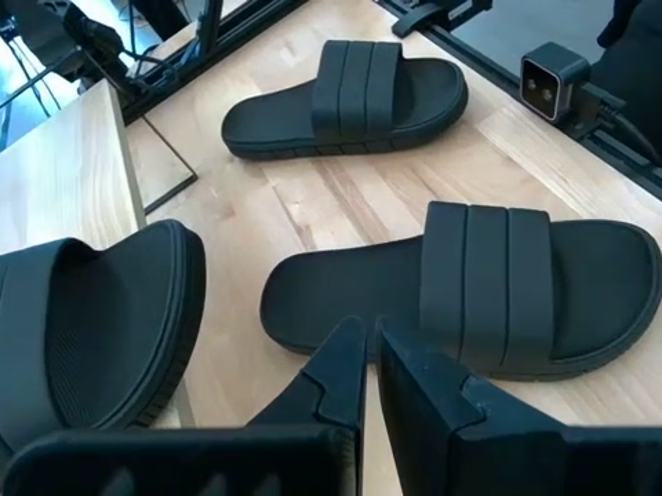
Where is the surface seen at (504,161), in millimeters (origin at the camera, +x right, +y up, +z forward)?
(142, 71, 369)

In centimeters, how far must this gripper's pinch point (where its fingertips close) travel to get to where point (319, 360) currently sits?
3.3

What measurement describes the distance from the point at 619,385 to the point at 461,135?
23.7cm

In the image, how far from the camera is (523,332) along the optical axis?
0.245 metres

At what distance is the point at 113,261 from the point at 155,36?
847 millimetres

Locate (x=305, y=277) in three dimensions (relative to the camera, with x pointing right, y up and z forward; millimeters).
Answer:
(-20, -23, 347)

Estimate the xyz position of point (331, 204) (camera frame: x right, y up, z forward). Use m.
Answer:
(0.000, 0.040, 0.415)

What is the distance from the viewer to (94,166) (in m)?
0.345

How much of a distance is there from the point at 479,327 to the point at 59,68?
0.608m

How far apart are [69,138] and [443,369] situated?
0.414 metres

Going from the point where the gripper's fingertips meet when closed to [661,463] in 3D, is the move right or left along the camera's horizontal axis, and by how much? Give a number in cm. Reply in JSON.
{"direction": "right", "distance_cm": 1.8}

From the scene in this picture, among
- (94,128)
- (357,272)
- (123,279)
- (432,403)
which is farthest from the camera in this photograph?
(94,128)

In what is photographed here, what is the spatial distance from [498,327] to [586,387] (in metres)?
0.072

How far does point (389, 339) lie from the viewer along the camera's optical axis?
9.0 cm

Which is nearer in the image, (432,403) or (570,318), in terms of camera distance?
(432,403)

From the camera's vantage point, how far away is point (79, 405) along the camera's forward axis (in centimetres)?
18.3

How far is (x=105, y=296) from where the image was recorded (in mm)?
213

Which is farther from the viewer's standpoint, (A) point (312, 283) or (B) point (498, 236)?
(A) point (312, 283)

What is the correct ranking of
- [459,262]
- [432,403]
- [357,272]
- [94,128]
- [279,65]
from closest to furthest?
[432,403], [459,262], [357,272], [94,128], [279,65]

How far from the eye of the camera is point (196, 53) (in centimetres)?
64.3

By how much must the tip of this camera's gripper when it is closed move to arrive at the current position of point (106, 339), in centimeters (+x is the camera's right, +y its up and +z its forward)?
(-11.0, -2.1, 8.9)

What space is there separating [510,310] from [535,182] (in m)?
0.146

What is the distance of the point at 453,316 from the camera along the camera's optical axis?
251 millimetres

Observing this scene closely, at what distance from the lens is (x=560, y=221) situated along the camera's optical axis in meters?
0.294

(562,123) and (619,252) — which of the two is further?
(562,123)

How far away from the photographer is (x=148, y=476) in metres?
0.036

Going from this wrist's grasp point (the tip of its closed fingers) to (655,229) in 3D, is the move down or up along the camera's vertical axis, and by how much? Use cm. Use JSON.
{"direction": "up", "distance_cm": 3.2}
